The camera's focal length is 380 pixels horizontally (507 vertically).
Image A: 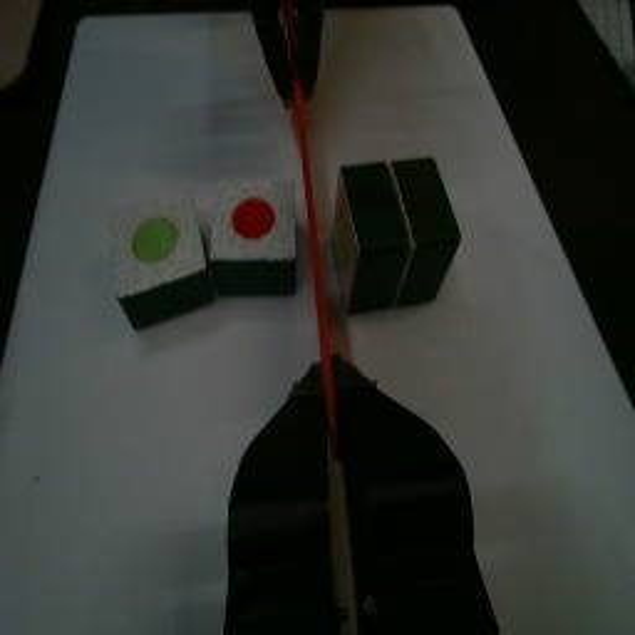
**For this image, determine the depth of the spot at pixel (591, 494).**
14.6 cm

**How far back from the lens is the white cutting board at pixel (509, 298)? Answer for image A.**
17.9 cm

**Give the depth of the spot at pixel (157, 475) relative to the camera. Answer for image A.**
14.2 cm

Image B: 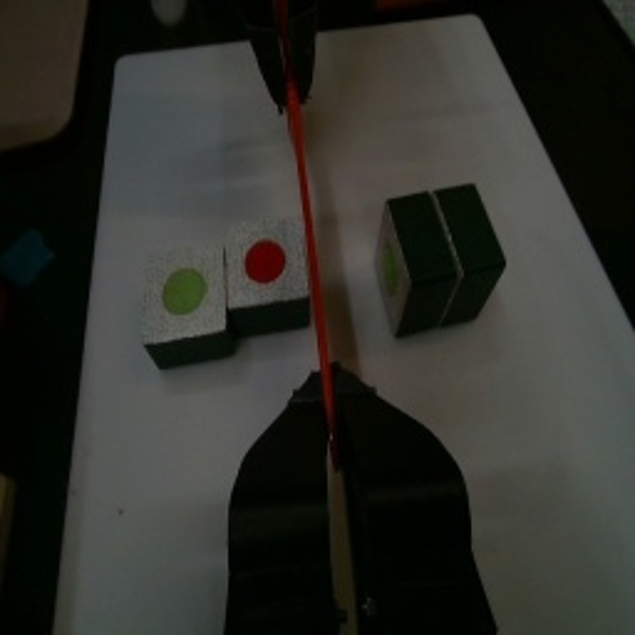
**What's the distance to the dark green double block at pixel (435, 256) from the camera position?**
15.1 cm

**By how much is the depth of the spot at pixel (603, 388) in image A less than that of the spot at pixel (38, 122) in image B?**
6.8 cm

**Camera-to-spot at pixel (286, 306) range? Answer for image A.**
17.1 cm

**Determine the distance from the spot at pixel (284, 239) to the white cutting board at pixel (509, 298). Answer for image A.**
10.7 cm

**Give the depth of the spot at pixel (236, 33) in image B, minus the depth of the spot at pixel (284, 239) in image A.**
10.8 cm

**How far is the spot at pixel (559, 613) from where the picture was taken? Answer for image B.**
13.9 cm

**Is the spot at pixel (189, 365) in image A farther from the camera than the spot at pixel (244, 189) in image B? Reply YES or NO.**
NO

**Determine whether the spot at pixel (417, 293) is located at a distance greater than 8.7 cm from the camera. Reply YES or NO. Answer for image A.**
YES

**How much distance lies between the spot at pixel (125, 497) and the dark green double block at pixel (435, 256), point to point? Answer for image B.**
14.3 cm

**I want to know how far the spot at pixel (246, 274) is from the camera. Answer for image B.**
16.7 cm

